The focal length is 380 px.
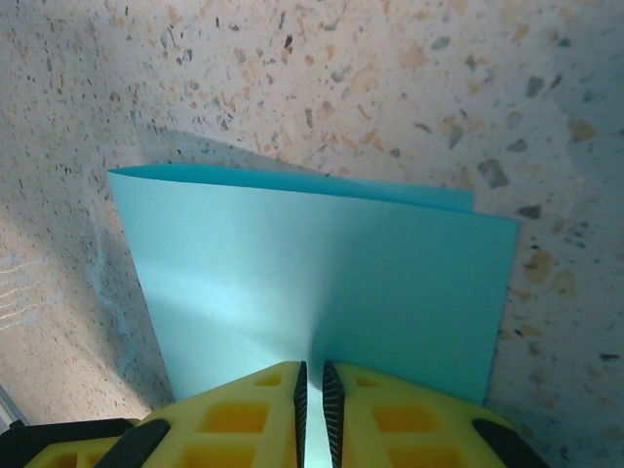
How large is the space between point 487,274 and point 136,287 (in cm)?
12.8

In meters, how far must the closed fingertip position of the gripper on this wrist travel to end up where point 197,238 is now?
0.05

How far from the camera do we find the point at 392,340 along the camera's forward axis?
0.252ft

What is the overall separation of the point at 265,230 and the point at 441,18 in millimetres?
53

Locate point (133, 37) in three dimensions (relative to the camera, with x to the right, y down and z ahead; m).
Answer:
(-0.049, -0.054, 0.102)

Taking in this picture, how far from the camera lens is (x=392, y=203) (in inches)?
2.64

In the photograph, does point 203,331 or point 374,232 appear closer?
point 374,232

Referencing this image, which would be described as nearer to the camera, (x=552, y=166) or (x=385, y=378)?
(x=552, y=166)

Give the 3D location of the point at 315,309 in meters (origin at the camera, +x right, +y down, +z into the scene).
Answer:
(0.000, 0.016, 0.086)

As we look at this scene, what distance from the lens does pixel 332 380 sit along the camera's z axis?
81 mm

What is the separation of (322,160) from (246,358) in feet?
0.21

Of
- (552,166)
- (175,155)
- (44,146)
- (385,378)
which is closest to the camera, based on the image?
(552,166)

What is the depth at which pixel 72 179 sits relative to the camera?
0.500ft

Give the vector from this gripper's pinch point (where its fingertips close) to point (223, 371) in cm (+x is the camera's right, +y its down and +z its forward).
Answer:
(-2.9, 0.7, 2.5)

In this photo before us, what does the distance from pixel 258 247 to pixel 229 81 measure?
3.8 centimetres

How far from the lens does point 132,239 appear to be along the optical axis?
119mm

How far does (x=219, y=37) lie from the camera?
83 mm

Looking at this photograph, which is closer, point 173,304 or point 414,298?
point 414,298

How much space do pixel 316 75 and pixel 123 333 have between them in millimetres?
148

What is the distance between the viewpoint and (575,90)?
0.05 metres

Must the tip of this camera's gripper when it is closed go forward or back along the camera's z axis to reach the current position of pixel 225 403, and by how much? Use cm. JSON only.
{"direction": "back", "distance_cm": 2.3}

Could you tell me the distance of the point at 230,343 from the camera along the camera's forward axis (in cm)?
11.0

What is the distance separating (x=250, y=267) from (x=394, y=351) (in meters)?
0.04

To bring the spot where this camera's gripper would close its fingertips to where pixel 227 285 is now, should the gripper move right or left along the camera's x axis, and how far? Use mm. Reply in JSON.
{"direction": "left", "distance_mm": 24}

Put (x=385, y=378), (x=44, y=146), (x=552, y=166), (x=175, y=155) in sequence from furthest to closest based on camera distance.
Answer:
(x=44, y=146) → (x=175, y=155) → (x=385, y=378) → (x=552, y=166)

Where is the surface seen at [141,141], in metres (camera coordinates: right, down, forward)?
(-0.051, -0.029, 0.114)

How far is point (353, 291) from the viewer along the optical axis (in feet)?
0.26
